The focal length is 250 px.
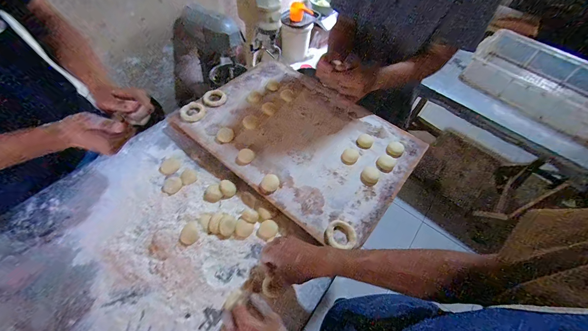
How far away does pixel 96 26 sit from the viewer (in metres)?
1.534

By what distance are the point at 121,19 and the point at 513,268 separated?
2.160 metres

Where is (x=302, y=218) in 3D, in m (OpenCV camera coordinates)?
(0.018, 0.118, 0.553)

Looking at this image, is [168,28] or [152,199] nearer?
[152,199]

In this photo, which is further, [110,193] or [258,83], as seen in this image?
[258,83]

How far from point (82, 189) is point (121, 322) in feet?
1.116

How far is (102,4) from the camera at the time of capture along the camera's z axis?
1499 mm

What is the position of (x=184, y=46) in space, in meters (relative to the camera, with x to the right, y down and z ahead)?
(-0.806, -0.873, 1.830)

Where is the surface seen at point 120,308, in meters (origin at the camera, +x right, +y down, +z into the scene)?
(-0.324, 0.266, 0.465)

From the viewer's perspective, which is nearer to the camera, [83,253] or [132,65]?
[83,253]

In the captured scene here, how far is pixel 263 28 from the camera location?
2116 millimetres

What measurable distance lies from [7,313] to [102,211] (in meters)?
0.218

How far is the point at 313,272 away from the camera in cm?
44.6

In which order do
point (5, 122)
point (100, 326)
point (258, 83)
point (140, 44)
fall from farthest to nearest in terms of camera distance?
1. point (140, 44)
2. point (258, 83)
3. point (5, 122)
4. point (100, 326)

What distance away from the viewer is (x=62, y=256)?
1.689 feet

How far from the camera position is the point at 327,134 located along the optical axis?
2.318 ft

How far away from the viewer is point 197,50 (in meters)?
1.865

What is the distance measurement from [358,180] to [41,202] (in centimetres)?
75.0

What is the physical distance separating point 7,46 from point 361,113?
0.844 m

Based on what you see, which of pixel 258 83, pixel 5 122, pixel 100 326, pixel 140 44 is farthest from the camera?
pixel 140 44

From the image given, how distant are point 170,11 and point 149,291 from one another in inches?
77.11

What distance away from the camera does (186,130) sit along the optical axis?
27.35 inches

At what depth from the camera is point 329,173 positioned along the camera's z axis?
0.631 metres
